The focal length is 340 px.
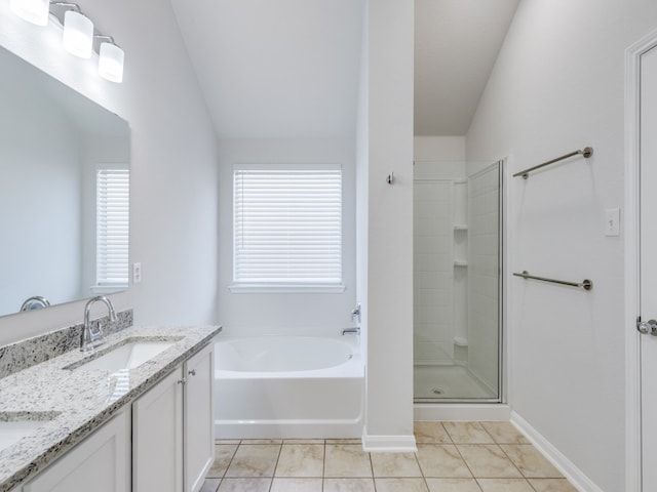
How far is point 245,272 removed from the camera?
3.33 m

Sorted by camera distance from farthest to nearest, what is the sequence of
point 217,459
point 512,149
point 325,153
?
1. point 325,153
2. point 512,149
3. point 217,459

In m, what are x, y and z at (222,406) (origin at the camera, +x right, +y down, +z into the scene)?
(-0.71, 1.07, 2.25)

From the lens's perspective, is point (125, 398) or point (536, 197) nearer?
point (125, 398)

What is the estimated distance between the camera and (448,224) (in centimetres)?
261

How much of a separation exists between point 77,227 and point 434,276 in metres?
2.25

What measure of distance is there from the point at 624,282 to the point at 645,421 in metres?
0.58

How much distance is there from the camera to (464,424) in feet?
7.87

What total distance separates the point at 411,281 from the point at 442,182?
0.93 metres

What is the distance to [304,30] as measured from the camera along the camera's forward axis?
249 centimetres

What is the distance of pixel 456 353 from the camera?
8.64 ft

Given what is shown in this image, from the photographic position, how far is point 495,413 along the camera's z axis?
2.44m

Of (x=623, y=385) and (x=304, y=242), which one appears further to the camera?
(x=304, y=242)

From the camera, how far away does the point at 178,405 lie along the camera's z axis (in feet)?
4.40

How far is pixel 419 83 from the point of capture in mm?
2809

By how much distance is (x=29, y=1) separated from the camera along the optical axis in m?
1.19

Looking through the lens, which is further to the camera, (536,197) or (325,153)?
(325,153)

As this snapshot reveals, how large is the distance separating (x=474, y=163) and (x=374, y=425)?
2.05m

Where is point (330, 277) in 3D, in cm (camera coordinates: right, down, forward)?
(2, 31, 333)

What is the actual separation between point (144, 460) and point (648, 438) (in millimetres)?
1953

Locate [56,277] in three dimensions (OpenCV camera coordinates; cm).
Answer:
(-110, 13, 136)

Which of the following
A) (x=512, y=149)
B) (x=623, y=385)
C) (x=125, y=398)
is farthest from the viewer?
(x=512, y=149)

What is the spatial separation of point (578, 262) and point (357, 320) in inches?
67.6
